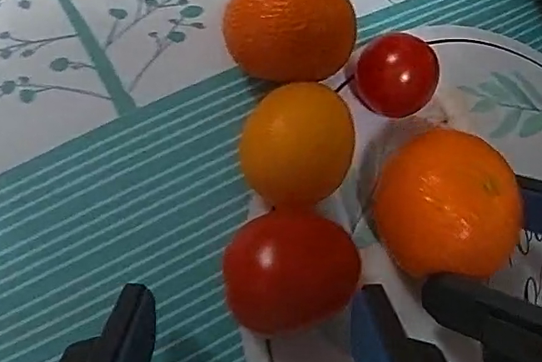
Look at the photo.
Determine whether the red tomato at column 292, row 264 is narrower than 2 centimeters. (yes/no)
no

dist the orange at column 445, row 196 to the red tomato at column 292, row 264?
4.4 centimeters

